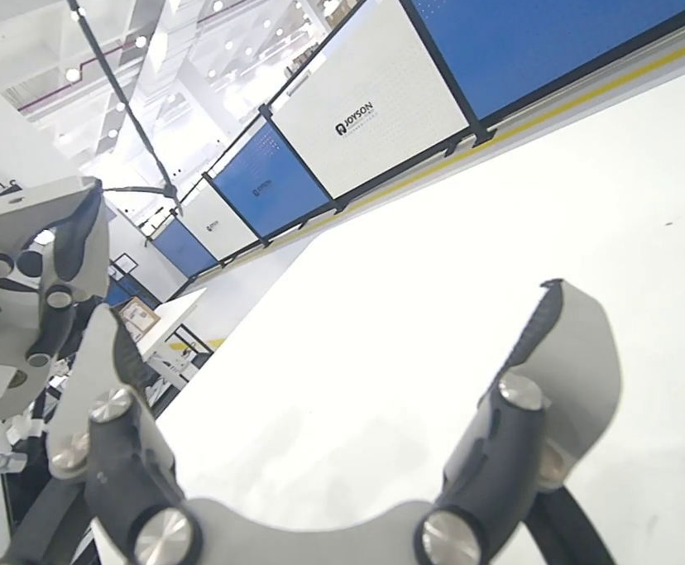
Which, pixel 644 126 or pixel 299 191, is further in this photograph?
pixel 299 191

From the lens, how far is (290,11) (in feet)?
22.760

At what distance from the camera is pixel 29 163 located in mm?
3913

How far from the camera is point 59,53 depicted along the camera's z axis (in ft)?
18.292

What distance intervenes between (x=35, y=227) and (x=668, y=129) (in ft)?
1.366

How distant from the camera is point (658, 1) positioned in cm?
166.1

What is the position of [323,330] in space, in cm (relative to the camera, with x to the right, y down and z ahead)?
(-2.0, 5.3, 41.7)

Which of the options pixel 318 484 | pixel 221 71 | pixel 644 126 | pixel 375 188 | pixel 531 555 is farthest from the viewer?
pixel 221 71

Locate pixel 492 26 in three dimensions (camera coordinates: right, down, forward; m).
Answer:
(0.758, -1.294, 1.956)

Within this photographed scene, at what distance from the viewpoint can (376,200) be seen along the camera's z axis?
276.5cm

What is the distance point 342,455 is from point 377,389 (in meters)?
0.056

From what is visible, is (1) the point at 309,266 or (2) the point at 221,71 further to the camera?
(2) the point at 221,71

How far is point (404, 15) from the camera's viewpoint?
2065 mm

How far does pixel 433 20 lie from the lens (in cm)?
203.1

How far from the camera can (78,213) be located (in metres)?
0.142

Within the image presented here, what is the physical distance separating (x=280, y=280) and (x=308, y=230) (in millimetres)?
2744

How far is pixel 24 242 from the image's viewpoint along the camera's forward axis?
0.140 meters

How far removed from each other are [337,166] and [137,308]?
6.130 feet

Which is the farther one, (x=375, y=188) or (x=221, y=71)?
(x=221, y=71)

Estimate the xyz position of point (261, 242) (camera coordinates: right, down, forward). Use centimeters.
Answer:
(-84.0, -42.2, 394.9)

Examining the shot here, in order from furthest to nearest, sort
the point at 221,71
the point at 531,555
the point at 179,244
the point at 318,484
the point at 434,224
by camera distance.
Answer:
the point at 221,71 > the point at 179,244 > the point at 434,224 > the point at 318,484 > the point at 531,555

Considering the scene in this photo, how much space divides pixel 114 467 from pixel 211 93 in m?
7.641

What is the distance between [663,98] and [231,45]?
781.1 centimetres
